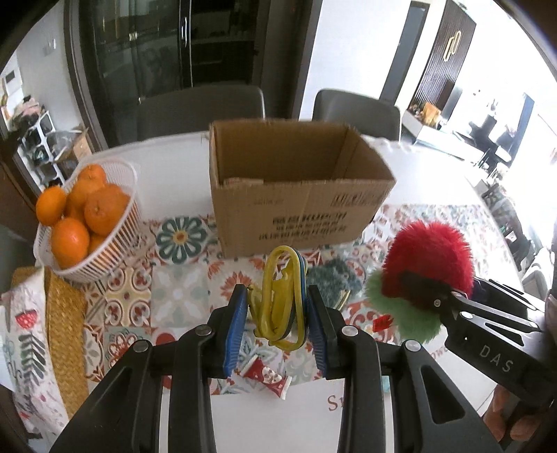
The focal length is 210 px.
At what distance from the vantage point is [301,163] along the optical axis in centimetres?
37.6

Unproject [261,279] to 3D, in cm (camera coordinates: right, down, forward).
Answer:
(-2.2, 6.4, 31.9)

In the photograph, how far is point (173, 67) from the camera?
3.013ft

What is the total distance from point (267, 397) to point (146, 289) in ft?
0.788

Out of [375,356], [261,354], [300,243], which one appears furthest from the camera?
[300,243]

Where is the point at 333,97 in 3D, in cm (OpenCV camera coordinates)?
(18.5, -44.9, 56.8)

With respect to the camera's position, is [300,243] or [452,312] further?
[300,243]

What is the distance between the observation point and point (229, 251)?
30.8 centimetres

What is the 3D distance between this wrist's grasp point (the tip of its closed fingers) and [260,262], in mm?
206

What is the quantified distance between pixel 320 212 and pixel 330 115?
1.642 ft

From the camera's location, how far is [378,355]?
62 mm

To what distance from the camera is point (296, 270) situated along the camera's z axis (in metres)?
0.109

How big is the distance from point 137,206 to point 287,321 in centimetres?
33.8

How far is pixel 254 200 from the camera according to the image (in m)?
0.225

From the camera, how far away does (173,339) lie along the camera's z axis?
9.93 inches

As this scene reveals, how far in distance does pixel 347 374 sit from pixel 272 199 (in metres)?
0.190

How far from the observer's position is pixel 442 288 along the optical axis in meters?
0.100

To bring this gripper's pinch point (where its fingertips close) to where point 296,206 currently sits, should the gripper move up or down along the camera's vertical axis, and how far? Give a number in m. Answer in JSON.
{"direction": "up", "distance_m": 0.070}

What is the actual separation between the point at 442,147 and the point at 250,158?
314.6 cm

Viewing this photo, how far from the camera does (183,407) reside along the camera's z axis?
42 mm

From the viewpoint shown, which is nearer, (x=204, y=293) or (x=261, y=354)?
(x=261, y=354)

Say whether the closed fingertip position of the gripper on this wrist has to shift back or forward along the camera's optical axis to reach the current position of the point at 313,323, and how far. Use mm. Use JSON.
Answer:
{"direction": "back", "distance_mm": 36}

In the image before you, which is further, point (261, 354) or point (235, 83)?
point (235, 83)

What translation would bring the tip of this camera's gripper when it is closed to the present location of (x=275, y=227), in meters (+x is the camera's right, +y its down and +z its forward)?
(0.000, -0.047, 0.146)

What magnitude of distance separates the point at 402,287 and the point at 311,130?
0.938ft

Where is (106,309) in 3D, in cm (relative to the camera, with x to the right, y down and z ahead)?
(-27.7, 11.8, 25.2)

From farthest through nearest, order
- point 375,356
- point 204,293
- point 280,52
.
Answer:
1. point 280,52
2. point 204,293
3. point 375,356
